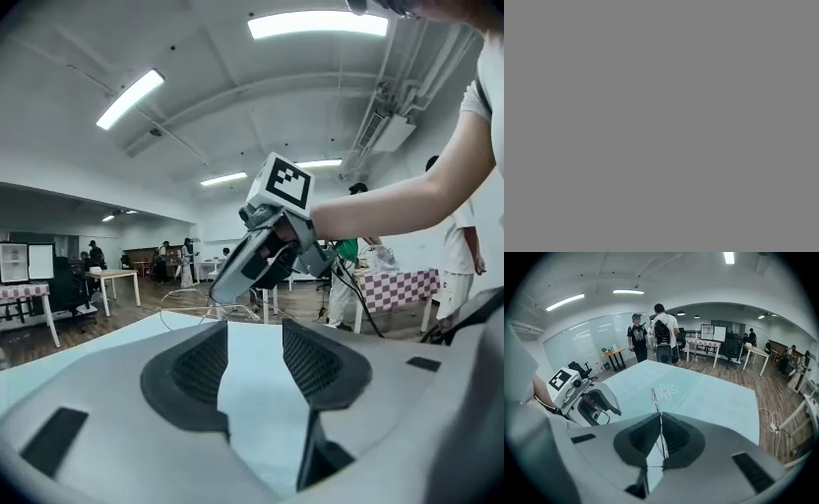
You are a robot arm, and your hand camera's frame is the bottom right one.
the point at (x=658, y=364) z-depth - 82 cm
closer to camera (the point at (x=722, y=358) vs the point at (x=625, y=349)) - The point at (x=722, y=358)
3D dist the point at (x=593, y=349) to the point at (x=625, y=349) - 142 cm
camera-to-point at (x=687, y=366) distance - 216 cm
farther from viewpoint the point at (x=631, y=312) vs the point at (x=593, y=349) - The point at (x=631, y=312)
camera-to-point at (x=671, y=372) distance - 65 cm
